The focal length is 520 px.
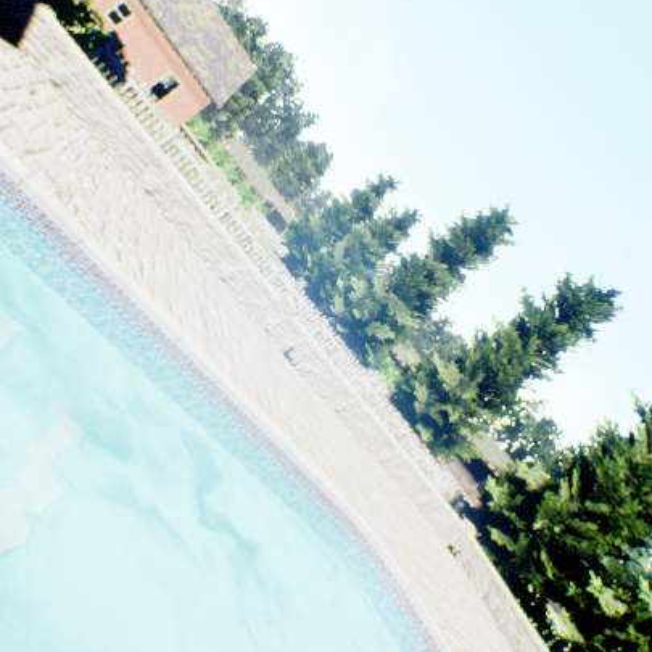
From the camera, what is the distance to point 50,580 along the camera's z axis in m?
5.87

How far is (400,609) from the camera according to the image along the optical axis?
29.6ft

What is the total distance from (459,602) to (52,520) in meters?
9.77

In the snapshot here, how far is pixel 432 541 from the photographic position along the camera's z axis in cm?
1513

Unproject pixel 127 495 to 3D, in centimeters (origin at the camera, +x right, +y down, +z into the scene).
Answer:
(-282, 237, 743)

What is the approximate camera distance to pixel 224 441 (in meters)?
7.48

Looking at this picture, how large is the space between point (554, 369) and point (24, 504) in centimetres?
2219

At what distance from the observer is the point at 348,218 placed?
141ft

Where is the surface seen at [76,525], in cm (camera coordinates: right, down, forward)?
(-321, 253, 673)

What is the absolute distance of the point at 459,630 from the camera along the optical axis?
416 inches

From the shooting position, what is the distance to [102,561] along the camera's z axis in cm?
677

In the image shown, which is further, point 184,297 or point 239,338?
point 239,338

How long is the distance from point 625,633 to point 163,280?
15.7 metres

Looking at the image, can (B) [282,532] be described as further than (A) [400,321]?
No

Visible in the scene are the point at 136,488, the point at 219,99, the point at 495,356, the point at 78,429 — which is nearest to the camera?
the point at 78,429

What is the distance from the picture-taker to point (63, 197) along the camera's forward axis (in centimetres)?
595

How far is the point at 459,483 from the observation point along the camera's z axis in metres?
49.8

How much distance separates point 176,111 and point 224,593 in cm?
3388

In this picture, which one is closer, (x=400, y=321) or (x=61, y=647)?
(x=61, y=647)

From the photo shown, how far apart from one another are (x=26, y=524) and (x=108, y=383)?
1764 mm

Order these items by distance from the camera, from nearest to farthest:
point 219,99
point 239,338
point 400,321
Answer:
point 239,338, point 400,321, point 219,99

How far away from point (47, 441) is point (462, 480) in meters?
47.8

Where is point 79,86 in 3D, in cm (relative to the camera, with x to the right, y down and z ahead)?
(-457, -445, 905)
